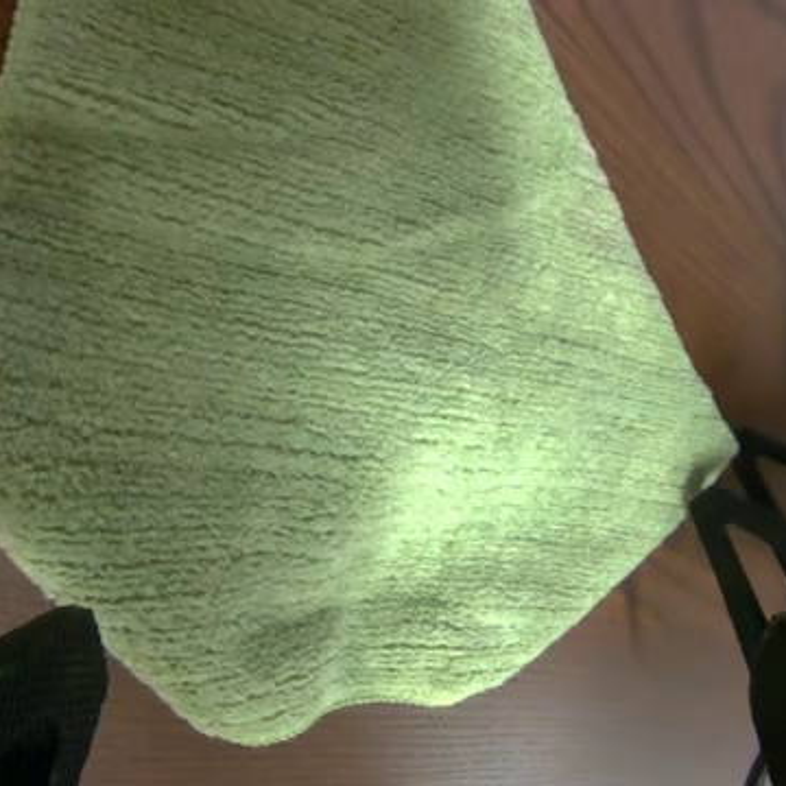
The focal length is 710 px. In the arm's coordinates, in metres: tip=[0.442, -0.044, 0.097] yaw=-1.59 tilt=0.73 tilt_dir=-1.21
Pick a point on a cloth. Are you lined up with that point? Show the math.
Cloth: at (339, 435)
Spot straight below the gripper: (165, 475)
Error right in the image ≈ 0.046 m
Error up in the image ≈ 0.003 m
Image right, in the arm's axes = (cos(yaw), sin(yaw)) = (cos(-1.59), sin(-1.59)) = (-0.019, -1.000)
Image up, in the arm's axes = (-sin(yaw), cos(yaw)) = (1.000, -0.019)
Move = error right × image right + error up × image up = 0.046 × (-0.019, -1.000) + 0.003 × (1.000, -0.019) = (0.002, -0.046) m
Target = tip + move = (0.442, -0.044) + (0.002, -0.046) = (0.444, -0.090) m
Length of the move = √(0.002² + (-0.046)²) = 0.046 m
Lined up (within 0.02 m)? 0.046 ≥ 0.02, so no
